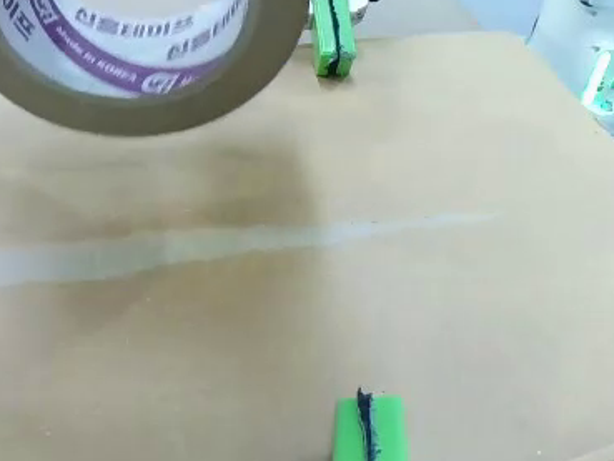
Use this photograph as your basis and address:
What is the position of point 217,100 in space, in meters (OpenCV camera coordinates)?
(-0.030, -0.043, 0.195)

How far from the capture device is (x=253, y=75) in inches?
7.42

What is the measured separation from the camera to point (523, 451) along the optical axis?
0.15m

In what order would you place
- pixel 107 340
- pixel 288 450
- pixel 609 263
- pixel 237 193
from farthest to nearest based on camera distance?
1. pixel 237 193
2. pixel 609 263
3. pixel 107 340
4. pixel 288 450

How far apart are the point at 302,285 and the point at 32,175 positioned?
0.13m

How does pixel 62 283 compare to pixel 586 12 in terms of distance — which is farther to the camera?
pixel 586 12

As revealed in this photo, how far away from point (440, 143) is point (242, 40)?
10.4 centimetres

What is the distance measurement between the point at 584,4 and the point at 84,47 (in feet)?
1.96

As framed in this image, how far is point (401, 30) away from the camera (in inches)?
21.38

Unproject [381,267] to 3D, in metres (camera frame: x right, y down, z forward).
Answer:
(0.025, 0.012, 0.200)

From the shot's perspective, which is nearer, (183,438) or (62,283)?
(183,438)

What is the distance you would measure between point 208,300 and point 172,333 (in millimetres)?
16

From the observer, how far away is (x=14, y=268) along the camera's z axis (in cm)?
19.9

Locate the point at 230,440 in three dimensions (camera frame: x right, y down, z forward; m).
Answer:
(-0.021, 0.056, 0.153)

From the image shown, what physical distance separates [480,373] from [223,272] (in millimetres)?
87

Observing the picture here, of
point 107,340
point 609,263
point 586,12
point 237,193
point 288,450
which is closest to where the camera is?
point 288,450

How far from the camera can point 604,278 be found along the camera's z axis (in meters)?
0.19

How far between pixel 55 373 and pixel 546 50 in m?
0.69

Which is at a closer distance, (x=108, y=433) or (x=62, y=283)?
(x=108, y=433)

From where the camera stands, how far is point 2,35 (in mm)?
172

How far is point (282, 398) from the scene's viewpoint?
162 millimetres

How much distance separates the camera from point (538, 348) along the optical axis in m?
0.17

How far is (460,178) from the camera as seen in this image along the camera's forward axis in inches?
9.13
